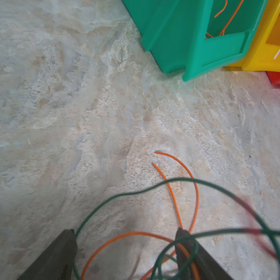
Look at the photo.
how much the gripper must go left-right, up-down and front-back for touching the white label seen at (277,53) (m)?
0.201 m to the right, 0.098 m up and 0.174 m forward
